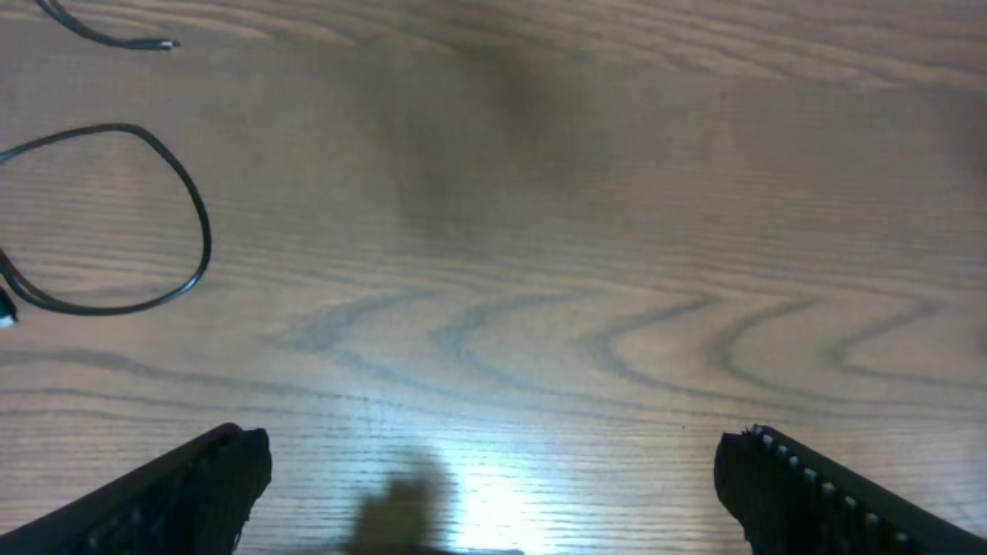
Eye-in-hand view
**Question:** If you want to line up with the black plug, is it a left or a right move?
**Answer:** Pretty sure it's left.

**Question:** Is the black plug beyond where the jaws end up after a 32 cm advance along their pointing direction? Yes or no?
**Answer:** No

